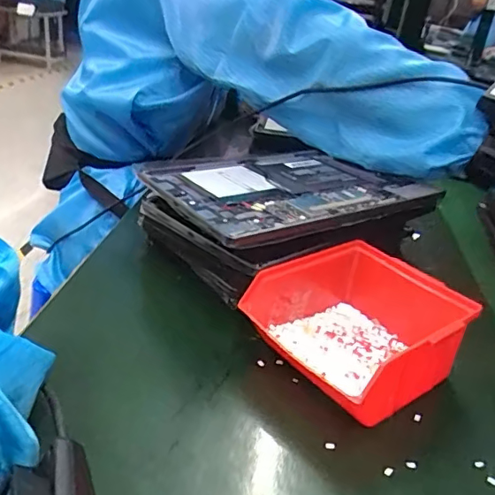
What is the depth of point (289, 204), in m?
0.505
